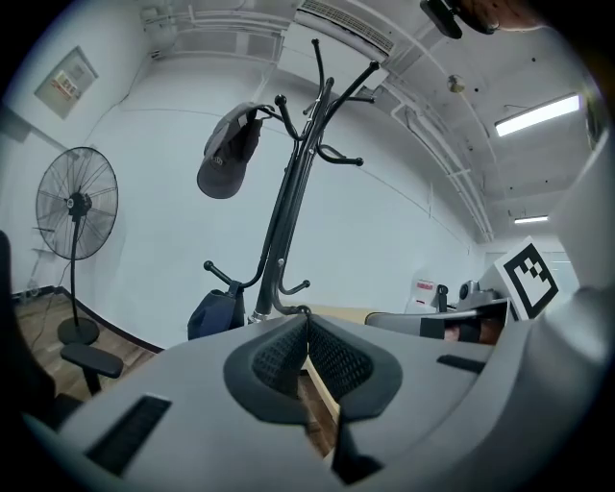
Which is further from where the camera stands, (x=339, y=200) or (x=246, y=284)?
(x=339, y=200)

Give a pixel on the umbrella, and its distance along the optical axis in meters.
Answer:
[214, 311], 0.244 meters

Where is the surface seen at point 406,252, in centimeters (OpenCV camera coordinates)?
(124.6, 9.7, 163.7)

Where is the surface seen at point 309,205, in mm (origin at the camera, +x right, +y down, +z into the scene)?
(15, -338, 1224)

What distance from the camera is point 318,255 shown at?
123.6 cm

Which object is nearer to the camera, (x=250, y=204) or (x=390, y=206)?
(x=250, y=204)

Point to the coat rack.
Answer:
(288,203)

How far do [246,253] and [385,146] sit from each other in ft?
6.910

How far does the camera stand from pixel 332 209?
1.296 m

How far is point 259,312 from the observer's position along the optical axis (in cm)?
26.7

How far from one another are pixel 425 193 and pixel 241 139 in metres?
2.583

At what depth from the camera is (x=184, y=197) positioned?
89.6cm

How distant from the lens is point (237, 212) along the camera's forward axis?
3.392ft

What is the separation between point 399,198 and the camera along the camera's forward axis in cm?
162.4

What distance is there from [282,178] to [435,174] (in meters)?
2.854

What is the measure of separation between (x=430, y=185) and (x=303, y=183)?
277.0 cm

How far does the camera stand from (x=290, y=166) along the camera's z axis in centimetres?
30.3

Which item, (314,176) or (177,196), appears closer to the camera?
(177,196)

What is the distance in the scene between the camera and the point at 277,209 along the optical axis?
0.292 meters
